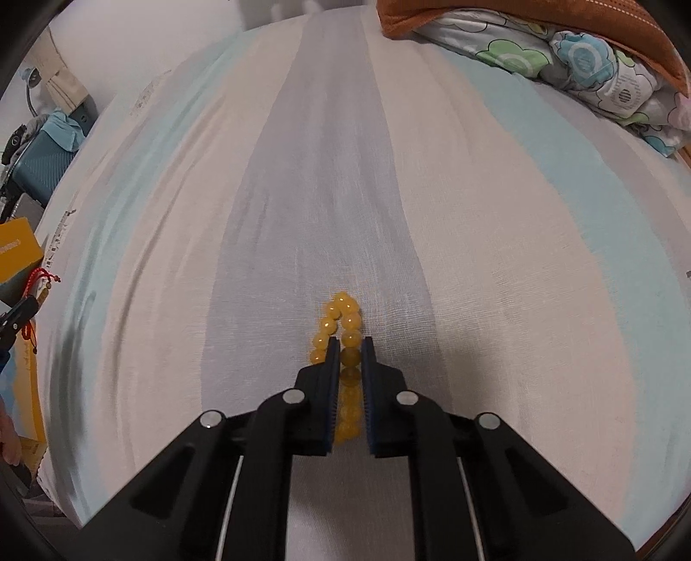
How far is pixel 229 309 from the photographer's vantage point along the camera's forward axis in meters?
0.166

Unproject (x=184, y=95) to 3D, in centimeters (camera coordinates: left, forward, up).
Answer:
(38.2, 39.9, 42.1)

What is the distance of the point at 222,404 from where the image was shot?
13.8 centimetres

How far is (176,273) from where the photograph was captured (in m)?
0.184

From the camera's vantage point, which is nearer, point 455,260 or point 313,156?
point 455,260

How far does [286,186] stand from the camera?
212mm

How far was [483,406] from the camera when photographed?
123mm

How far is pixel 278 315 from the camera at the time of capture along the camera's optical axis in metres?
0.160

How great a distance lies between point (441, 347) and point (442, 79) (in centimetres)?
38.5

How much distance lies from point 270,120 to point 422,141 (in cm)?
18.8

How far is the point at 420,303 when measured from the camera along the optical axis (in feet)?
0.504

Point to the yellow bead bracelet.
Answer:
[343,332]

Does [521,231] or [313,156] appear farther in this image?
[313,156]

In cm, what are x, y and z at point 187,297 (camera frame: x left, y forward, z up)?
(12.6, 17.3, -1.2)

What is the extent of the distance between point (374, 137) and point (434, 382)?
0.221m

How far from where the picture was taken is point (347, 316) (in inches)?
5.63

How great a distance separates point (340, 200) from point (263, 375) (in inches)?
5.38

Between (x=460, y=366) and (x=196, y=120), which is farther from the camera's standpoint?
(x=196, y=120)
